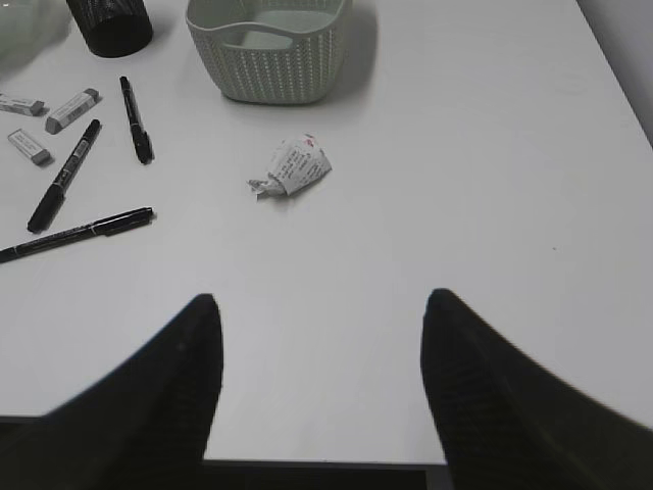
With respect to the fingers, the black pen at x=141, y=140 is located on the left.
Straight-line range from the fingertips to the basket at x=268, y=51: 38.4 cm.
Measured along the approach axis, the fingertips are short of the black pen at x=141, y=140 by 37.8 cm.
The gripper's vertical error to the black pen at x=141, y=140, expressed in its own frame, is 5.2 cm down.
